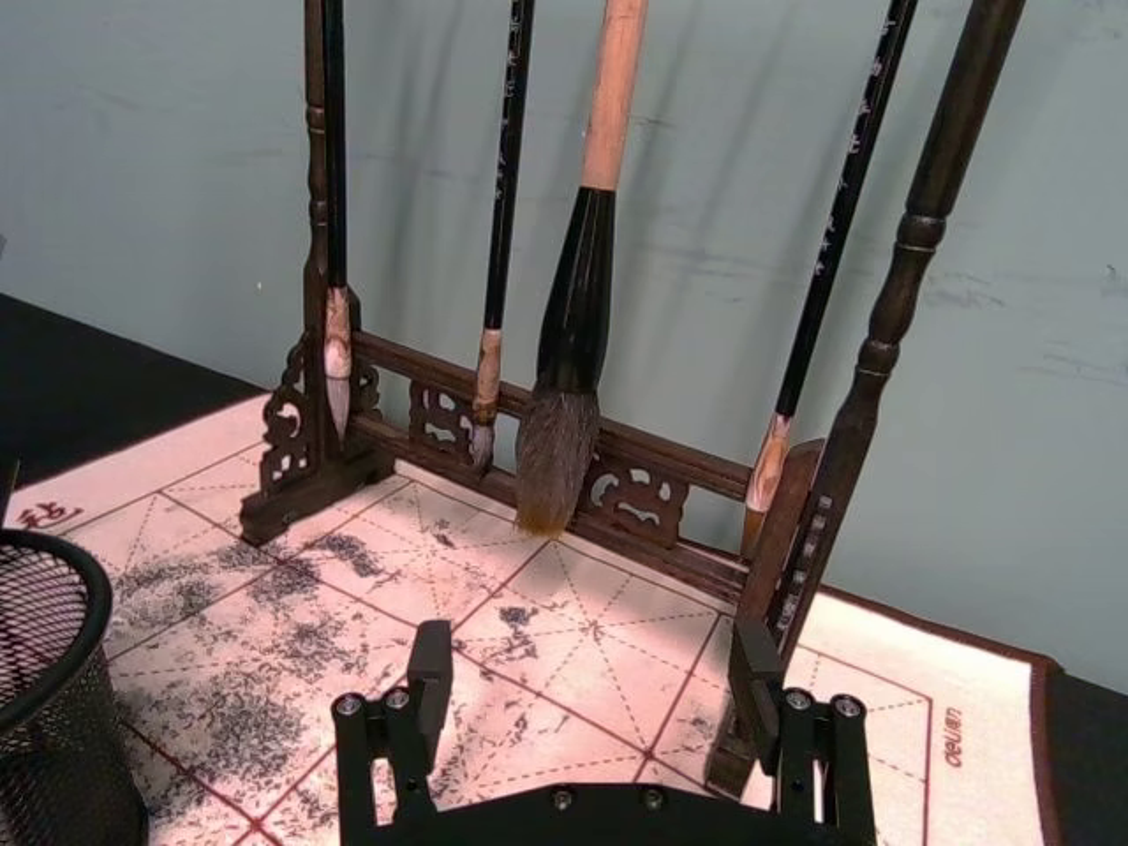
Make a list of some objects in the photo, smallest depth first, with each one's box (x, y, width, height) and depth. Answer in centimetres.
1. black mesh pen holder: [0, 531, 148, 315]; 17.4 cm
2. calligraphy brush: [471, 0, 65, 472]; 23.9 cm
3. calligraphy brush: [742, 0, 174, 552]; 24.7 cm
4. calligraphy brush: [516, 0, 131, 536]; 26.7 cm
5. dark wooden brush stand: [241, 0, 783, 797]; 29.3 cm
6. white calligraphy practice mat: [7, 398, 1051, 448]; 31.1 cm
7. calligraphy brush: [321, 0, 31, 441]; 32.8 cm

